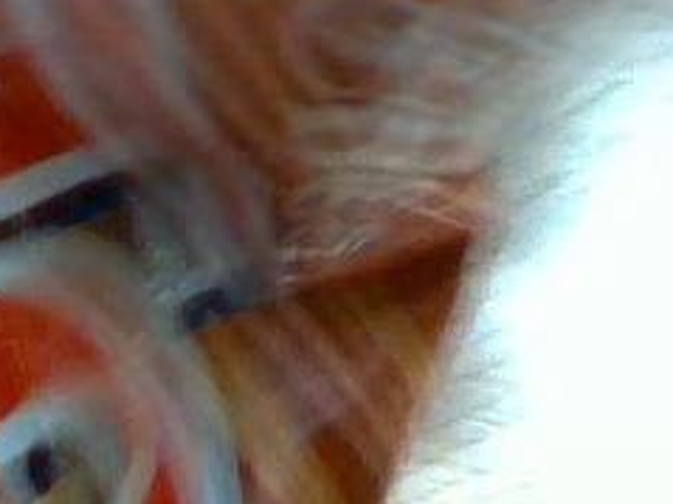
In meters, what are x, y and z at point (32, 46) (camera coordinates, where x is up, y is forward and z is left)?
(0.016, 0.068, 0.024)

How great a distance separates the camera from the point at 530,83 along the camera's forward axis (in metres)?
0.07

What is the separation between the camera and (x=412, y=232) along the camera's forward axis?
7.8 cm

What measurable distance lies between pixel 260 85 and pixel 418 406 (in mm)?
34

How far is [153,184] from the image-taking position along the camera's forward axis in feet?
0.24

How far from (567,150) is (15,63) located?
0.142 ft

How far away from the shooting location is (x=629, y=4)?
0.07 meters

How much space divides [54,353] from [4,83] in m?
0.02

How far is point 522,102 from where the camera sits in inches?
2.83

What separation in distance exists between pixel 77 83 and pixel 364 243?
27 mm

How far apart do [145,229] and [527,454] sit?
4.4cm

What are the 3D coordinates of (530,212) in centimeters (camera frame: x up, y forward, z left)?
(0.3, 7.7, -1.5)

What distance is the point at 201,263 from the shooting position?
2.89 inches

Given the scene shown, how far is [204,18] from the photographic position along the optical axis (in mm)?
69

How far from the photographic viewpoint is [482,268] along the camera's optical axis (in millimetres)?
80

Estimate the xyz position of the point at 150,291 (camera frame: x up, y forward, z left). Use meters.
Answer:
(-0.003, 0.071, 0.015)

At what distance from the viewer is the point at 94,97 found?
0.231 feet
